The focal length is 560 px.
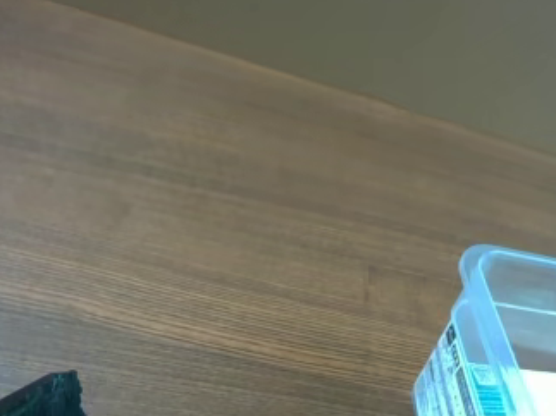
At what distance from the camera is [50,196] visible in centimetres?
36.9

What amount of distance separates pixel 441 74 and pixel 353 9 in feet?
0.39

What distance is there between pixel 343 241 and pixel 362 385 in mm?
125

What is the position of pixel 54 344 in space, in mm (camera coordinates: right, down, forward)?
(-106, 66, 285)

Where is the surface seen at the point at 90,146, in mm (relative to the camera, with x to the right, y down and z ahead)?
(-132, -44, 422)

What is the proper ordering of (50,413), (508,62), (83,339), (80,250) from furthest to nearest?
(508,62) > (80,250) > (83,339) > (50,413)

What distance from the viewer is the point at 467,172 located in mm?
540

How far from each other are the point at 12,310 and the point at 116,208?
3.84 inches

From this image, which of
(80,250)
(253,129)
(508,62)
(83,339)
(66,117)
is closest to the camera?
(83,339)

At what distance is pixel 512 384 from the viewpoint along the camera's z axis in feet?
0.63

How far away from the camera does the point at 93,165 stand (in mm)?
406

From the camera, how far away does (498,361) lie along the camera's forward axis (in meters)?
0.20

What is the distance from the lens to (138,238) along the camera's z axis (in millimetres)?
358

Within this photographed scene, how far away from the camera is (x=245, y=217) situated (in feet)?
1.31

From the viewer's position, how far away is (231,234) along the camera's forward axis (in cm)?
38.2

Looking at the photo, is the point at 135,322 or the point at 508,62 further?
the point at 508,62

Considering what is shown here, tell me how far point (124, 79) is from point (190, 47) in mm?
113

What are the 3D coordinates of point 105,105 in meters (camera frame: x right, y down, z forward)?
(-0.136, -0.083, 0.471)

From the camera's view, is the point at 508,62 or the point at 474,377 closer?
the point at 474,377

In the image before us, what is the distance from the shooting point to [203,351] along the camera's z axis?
0.986 feet

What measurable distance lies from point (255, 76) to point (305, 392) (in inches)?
14.94

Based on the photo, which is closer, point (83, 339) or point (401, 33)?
point (83, 339)

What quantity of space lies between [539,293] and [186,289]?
19.5cm
